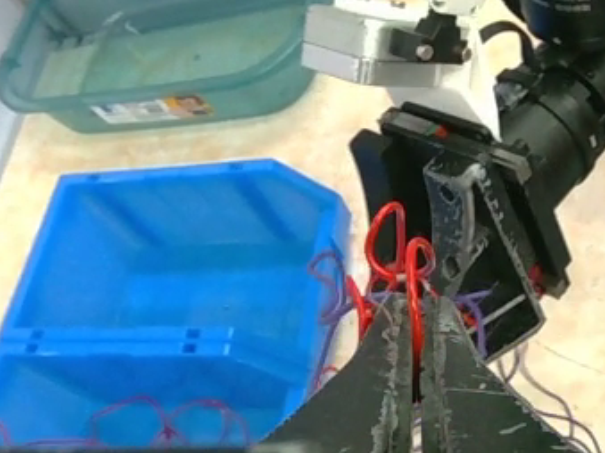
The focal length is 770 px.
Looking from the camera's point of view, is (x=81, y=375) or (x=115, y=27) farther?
(x=115, y=27)

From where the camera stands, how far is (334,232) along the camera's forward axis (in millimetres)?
628

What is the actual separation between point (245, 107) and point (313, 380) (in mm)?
315

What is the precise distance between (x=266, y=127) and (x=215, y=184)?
0.17 meters

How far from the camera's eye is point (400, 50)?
26.4cm

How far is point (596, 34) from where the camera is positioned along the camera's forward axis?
29.9 centimetres

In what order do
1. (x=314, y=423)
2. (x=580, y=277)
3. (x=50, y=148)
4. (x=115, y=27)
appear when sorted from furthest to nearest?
(x=115, y=27)
(x=50, y=148)
(x=580, y=277)
(x=314, y=423)

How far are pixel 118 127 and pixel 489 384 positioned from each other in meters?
0.80

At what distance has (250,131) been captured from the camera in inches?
31.49

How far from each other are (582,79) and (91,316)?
1.676ft

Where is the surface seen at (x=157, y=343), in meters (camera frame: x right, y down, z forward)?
(-0.099, 0.082, 0.566)

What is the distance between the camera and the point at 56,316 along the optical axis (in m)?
0.67

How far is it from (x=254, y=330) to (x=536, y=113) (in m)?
0.41

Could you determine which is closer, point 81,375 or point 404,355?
point 404,355

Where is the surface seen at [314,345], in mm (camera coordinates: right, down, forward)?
(11, 89, 588)

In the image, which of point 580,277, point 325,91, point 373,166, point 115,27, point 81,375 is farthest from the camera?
point 115,27

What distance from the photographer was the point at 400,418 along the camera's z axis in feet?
0.29

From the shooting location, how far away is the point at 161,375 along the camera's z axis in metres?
0.60

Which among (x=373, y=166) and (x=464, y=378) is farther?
(x=373, y=166)

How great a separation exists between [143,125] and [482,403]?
0.78m

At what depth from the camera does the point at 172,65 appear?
899mm

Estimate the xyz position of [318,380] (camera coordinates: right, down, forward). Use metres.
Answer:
(0.014, 0.120, 0.604)

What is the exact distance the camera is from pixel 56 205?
68.0cm
